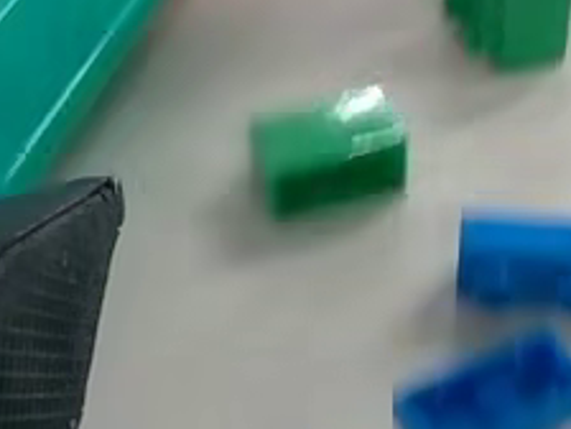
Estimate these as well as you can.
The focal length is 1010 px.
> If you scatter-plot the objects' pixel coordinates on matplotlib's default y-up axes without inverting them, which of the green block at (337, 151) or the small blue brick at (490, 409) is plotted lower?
the green block
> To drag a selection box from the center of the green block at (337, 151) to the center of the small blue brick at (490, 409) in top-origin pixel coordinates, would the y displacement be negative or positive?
positive
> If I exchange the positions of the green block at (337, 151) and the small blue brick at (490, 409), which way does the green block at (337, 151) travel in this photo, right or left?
right
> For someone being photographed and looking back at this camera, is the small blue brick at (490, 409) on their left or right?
left
